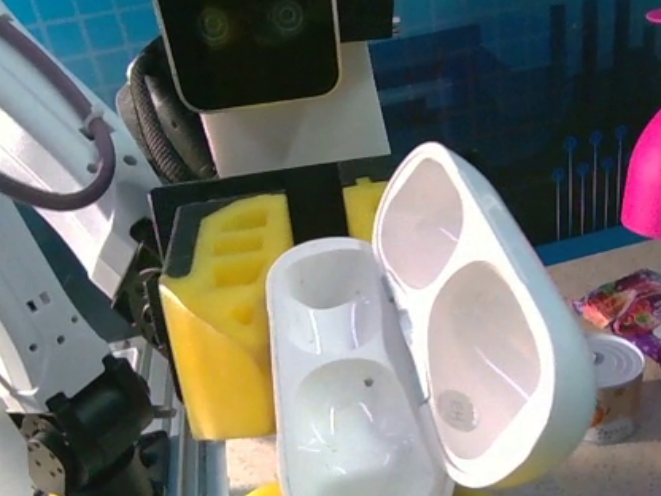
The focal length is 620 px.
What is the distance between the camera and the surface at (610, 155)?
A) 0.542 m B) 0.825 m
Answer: B
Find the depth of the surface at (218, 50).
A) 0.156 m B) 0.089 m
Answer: A
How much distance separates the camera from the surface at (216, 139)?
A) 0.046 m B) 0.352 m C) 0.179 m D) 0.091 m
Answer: C
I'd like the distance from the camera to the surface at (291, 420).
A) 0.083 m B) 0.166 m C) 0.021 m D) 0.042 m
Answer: A
